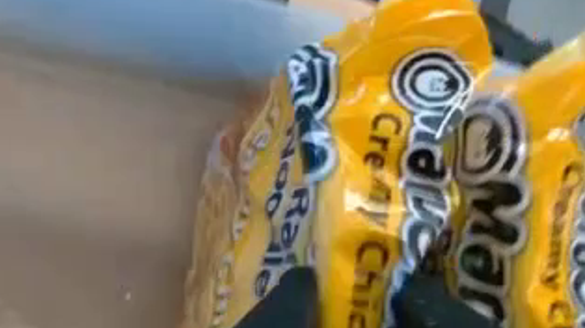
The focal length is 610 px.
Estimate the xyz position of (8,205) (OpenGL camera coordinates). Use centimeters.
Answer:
(-8.8, -1.3, -18.8)

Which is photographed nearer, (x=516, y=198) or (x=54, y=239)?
(x=516, y=198)

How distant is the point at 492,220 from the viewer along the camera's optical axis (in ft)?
0.413

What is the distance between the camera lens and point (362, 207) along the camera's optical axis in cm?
9.8

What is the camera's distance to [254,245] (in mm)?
127

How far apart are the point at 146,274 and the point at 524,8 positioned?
136.3 centimetres

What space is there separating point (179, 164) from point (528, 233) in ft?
0.400

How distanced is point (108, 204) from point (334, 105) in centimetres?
11.6

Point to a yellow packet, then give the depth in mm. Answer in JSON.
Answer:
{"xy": [444, 209], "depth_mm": 102}

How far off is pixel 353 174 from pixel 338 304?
0.022 meters

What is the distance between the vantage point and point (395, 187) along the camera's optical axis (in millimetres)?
102

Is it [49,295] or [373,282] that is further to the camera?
[49,295]

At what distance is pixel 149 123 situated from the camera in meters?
0.204

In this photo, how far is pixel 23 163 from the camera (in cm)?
19.0

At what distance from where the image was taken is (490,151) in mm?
126

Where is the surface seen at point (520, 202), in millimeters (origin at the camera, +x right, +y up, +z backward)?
(47, -8, -124)

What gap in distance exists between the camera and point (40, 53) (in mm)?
192

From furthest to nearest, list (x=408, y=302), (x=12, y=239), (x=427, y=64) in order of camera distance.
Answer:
(x=12, y=239), (x=427, y=64), (x=408, y=302)
